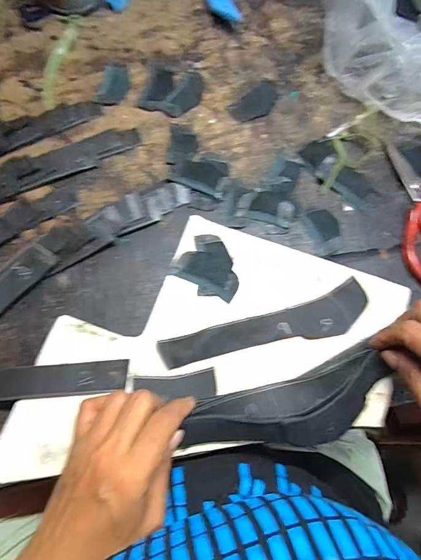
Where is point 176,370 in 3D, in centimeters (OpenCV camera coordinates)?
(-3.0, 7.9, 30.5)

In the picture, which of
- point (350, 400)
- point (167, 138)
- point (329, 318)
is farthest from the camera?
point (167, 138)

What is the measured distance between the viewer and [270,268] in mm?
336

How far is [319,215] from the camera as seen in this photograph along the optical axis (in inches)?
14.74

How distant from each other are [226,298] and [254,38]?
35.7cm

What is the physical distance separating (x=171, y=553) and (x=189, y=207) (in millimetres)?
295

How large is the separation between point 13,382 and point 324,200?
0.36 m

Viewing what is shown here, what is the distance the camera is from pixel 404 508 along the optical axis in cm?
93.9

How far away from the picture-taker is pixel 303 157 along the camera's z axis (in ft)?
1.29

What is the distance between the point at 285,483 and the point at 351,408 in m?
0.08

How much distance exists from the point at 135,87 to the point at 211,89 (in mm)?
93

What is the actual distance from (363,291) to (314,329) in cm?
6.1

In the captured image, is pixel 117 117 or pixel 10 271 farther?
pixel 117 117

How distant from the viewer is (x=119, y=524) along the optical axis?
0.21m

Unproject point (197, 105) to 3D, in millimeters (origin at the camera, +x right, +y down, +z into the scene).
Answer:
(-16, -211, 420)

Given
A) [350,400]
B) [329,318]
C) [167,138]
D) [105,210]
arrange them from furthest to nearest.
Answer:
1. [167,138]
2. [105,210]
3. [329,318]
4. [350,400]

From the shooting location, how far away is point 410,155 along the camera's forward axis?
39.3cm

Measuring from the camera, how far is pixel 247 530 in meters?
0.18

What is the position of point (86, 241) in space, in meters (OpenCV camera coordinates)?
(-0.125, -0.039, 0.351)

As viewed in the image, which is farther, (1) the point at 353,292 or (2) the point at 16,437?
(1) the point at 353,292

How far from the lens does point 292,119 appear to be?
16.19 inches

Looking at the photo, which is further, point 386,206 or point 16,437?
point 386,206

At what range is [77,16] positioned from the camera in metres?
0.45
